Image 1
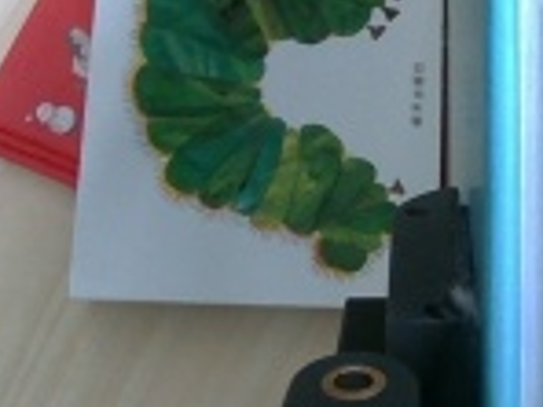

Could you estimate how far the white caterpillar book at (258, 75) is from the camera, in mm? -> 301
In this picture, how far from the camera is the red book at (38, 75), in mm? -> 307
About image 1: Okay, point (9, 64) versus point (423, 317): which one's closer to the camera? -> point (423, 317)
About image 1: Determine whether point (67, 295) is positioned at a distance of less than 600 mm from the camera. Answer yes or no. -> Yes.
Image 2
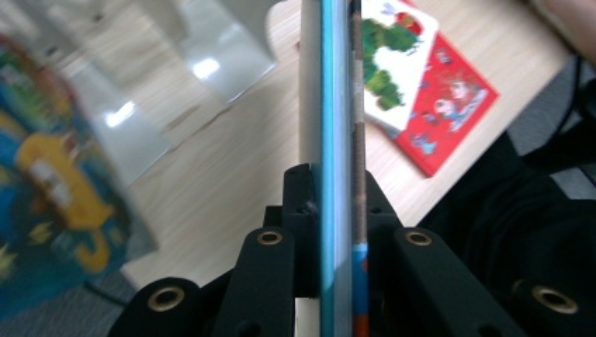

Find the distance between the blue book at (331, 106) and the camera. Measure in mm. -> 77
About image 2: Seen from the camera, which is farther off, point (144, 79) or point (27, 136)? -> point (144, 79)
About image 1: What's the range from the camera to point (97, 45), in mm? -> 300
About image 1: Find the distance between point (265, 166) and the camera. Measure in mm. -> 296
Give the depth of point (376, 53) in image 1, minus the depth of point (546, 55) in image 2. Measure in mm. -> -180
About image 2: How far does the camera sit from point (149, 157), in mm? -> 340
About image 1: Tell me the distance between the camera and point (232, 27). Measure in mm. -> 303
